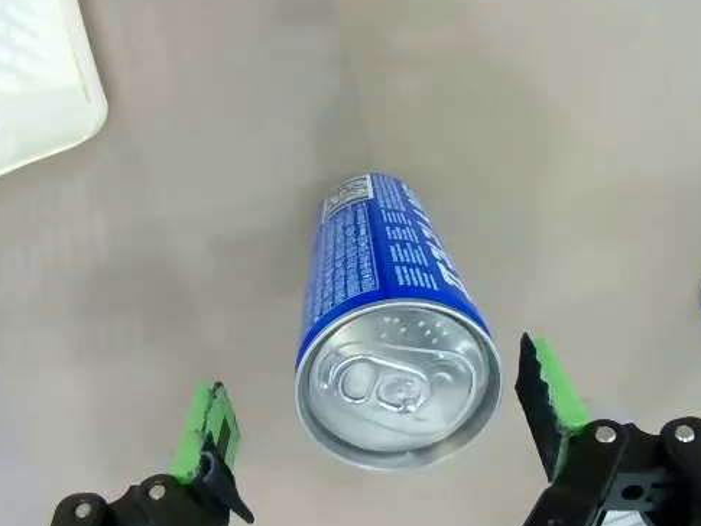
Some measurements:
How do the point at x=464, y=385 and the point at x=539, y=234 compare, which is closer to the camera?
the point at x=464, y=385
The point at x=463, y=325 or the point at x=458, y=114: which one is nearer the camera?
the point at x=463, y=325
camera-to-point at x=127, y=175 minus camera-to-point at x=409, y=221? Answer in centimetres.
approximately 6.4 centimetres
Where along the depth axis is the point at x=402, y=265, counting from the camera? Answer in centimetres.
approximately 13.3 centimetres
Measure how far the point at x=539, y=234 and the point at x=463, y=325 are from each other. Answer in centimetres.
approximately 15.2 centimetres
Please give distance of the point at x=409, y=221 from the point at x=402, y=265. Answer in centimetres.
approximately 4.0 centimetres
